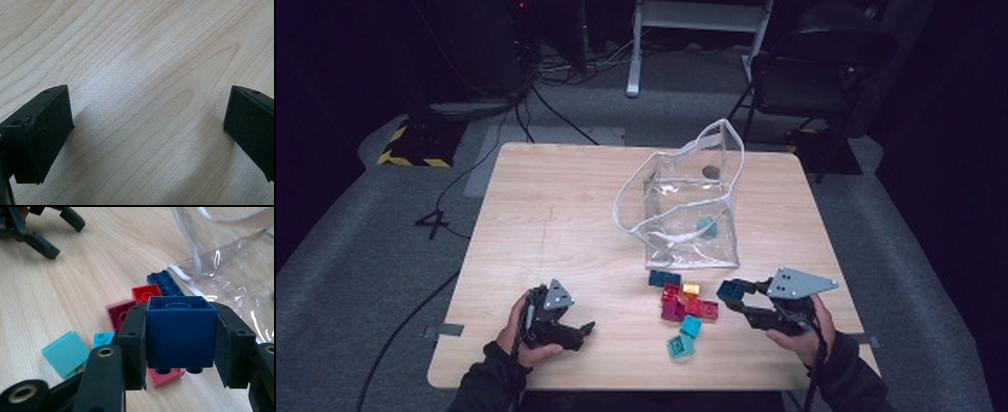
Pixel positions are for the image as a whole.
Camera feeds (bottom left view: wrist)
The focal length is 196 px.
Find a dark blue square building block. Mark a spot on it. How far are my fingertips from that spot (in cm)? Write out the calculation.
Where the fingertips would meet: at (177, 315), depth ~ 11.2 cm
Dark blue square building block: at (181, 331), depth ~ 8.7 cm
Ahead = object depth - fingertip depth = 8.7 - 11.2 = -2.5 cm
Right of the fingertips ~ 0.0 cm
Down from the fingertips ~ 0.6 cm
Distance = sqrt(ahead**2 + right**2 + down**2) = sqrt((-2.5)**2 + 0.0**2 + 0.6**2) = 2.6 cm
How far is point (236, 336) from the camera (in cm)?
7.0
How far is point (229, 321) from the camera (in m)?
0.08
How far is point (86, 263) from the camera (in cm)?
29.3
